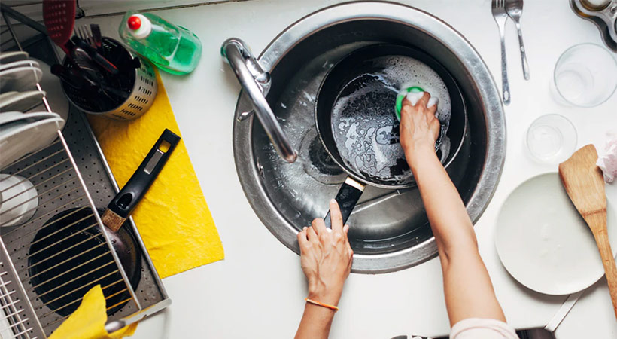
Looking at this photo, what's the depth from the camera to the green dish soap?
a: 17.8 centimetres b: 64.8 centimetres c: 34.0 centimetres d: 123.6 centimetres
b
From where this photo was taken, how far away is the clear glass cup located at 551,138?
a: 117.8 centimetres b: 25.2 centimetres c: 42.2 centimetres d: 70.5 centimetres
d
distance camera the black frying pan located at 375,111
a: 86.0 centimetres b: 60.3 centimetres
a
